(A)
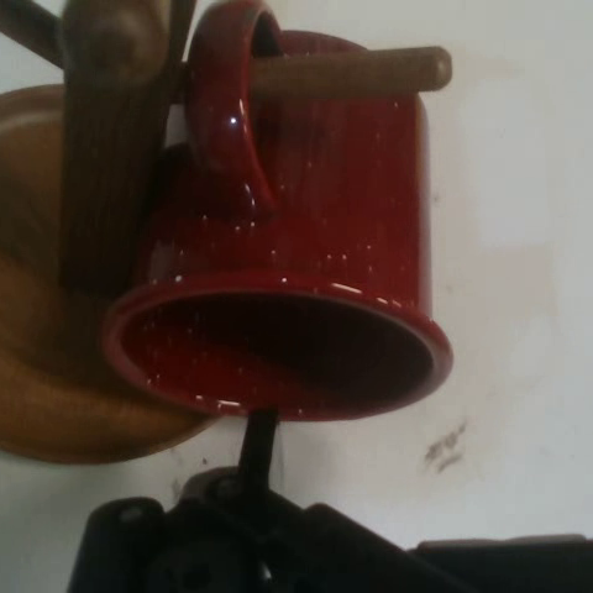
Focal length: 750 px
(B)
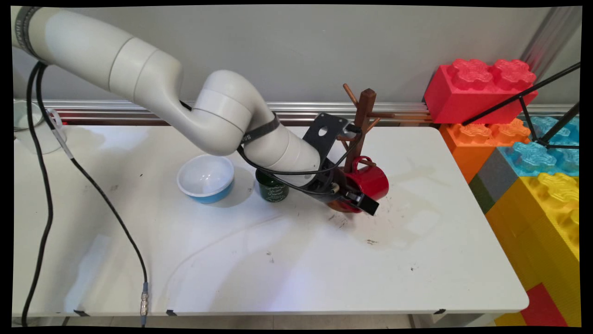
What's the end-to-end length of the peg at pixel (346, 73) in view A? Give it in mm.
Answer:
42
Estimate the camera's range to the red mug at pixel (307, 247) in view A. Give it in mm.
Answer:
177
